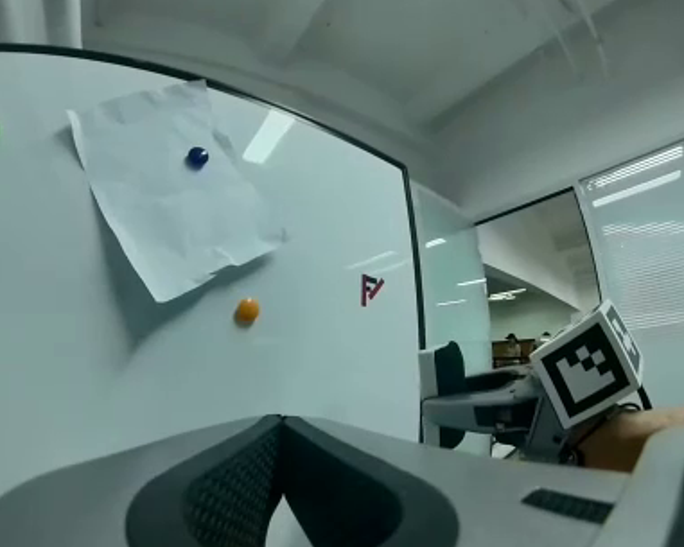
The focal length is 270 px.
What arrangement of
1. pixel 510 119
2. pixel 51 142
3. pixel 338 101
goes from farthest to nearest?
pixel 510 119 > pixel 338 101 > pixel 51 142

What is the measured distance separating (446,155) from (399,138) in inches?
24.97

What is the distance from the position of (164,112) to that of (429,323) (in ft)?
5.95

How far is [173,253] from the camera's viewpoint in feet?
0.92

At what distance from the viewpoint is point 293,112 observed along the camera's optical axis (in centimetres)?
47.5

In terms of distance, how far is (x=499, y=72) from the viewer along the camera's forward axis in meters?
2.17

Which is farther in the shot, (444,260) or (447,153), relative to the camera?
(447,153)

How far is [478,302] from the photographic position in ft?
7.54

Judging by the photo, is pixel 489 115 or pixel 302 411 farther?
pixel 489 115

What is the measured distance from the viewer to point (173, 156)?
31.0 cm

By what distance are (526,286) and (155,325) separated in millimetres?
4714

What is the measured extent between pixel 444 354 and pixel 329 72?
8.514ft

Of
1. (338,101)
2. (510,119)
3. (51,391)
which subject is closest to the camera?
(51,391)

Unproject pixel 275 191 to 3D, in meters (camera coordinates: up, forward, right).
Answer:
(0.132, 0.410, -0.101)

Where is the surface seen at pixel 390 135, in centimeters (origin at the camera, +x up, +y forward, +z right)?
(126.4, 239.8, 47.6)

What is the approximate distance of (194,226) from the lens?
0.31m

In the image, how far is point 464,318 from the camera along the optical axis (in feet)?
6.88

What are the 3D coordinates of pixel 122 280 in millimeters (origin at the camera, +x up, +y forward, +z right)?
(-6, 245, -247)

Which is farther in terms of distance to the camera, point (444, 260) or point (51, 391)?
point (444, 260)

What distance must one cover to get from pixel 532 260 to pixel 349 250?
14.238 feet

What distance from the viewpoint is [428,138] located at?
2.85m

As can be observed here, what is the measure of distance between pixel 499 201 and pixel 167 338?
9.194ft

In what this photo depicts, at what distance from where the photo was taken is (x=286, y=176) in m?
0.43
